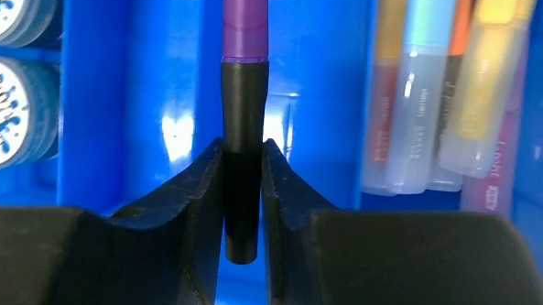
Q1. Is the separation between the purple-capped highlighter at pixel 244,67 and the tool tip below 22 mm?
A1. Nope

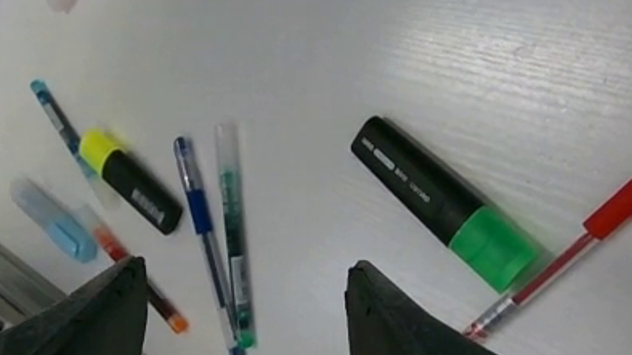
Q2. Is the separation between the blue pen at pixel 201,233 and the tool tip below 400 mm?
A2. Yep

